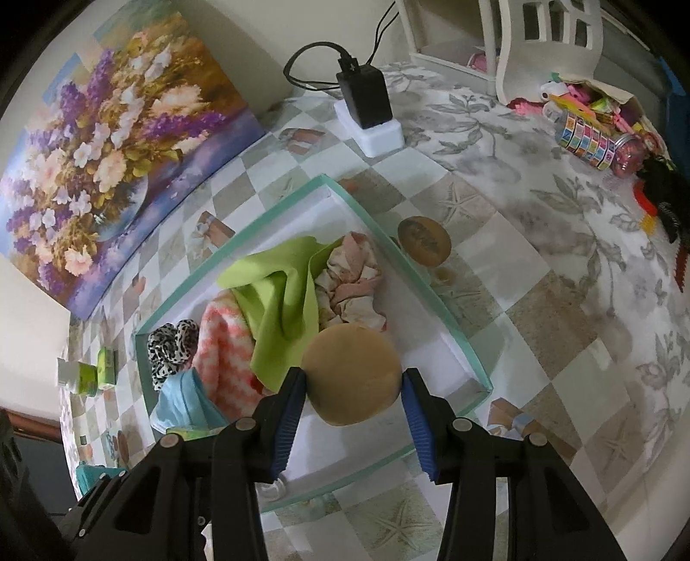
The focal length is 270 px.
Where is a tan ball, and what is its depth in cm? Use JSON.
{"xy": [350, 365], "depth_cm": 11.5}
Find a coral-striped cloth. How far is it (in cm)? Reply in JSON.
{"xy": [226, 343], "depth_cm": 21.2}
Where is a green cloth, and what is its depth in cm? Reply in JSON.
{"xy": [271, 283], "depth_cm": 21.5}
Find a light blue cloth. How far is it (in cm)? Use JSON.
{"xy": [183, 404], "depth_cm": 17.0}
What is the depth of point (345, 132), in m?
0.292
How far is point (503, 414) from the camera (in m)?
0.154
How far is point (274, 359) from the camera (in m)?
0.173
